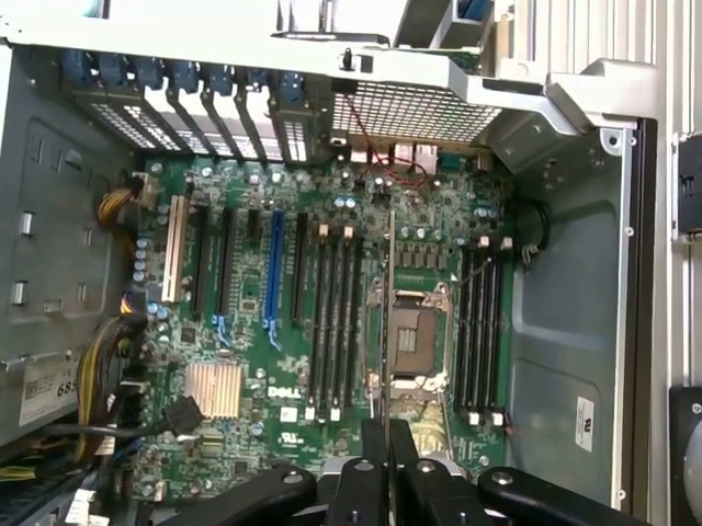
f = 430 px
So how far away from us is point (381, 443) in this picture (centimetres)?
around 11.6 centimetres
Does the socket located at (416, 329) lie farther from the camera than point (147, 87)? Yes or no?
yes
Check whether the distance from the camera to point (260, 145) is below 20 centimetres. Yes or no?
no
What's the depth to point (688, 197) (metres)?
around 0.397 metres
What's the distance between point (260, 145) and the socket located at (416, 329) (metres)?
around 0.197 metres
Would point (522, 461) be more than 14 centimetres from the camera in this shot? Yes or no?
yes
